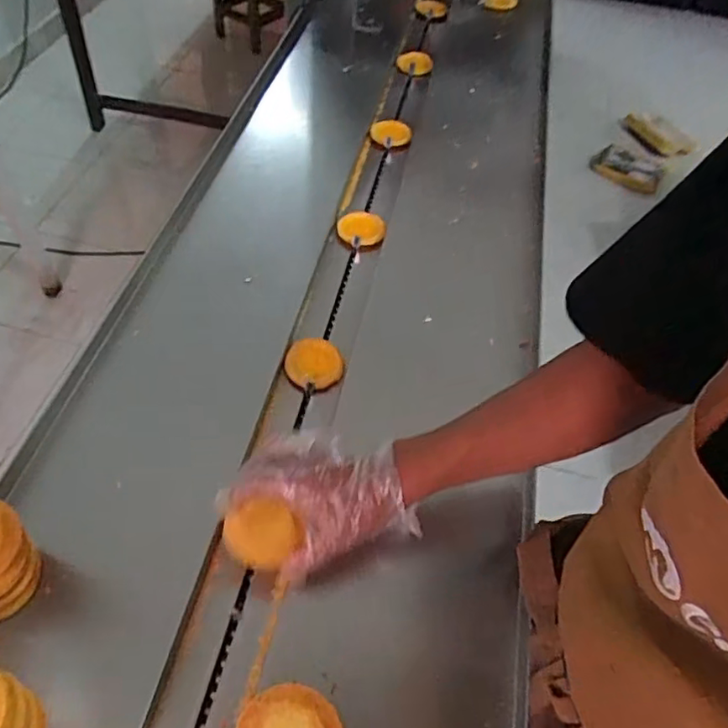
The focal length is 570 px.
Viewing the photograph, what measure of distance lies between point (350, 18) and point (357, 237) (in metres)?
0.636

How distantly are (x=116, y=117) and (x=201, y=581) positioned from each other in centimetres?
202.8

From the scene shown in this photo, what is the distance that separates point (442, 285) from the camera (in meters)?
0.757

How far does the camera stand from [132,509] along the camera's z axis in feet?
2.536

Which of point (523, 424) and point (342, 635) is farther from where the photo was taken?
point (342, 635)

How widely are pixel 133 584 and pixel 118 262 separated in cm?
135.1

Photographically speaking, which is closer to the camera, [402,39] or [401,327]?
[401,327]

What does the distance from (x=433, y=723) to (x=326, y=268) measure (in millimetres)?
613

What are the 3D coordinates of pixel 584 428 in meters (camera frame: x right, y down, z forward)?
(0.176, 0.052, 0.475)

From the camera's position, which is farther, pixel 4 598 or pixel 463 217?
pixel 463 217

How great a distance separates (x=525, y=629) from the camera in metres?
0.467

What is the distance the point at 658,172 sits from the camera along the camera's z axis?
7.675 ft

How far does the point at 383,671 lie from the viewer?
755mm

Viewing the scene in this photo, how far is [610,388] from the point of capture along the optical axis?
464 mm

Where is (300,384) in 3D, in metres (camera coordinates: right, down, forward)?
(-0.077, 0.025, 0.661)

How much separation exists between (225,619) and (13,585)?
18.4cm

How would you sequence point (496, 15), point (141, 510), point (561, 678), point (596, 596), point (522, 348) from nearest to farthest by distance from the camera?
point (596, 596)
point (561, 678)
point (522, 348)
point (141, 510)
point (496, 15)

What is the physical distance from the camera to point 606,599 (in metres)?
0.337

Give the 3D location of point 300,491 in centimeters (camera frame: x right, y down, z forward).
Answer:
(-5.4, 10.6, 46.7)

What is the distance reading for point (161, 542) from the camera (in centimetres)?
79.2

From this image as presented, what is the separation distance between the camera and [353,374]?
0.672 meters

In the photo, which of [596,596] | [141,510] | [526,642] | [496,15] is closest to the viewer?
[596,596]

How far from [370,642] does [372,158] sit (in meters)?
0.739
